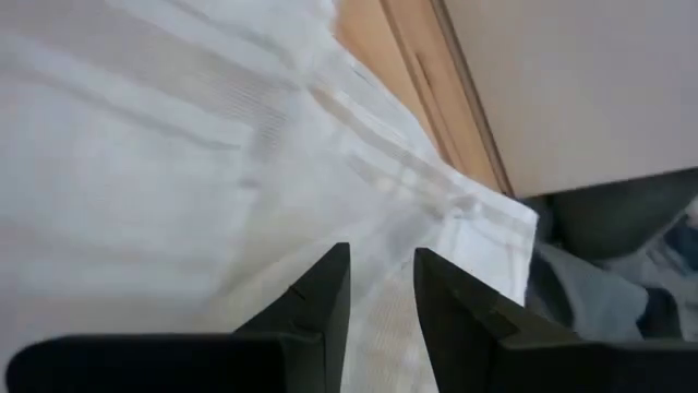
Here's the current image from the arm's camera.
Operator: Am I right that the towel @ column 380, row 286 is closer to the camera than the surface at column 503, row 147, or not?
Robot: yes
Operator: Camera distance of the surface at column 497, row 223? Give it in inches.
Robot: About 8.4in from the camera.
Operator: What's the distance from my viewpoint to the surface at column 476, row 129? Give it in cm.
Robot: It's about 28.4cm away.
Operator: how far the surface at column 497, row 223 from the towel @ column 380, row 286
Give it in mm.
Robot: Looks like 92mm.
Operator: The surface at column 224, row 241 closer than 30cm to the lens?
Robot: yes
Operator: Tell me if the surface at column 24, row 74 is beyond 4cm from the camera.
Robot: yes
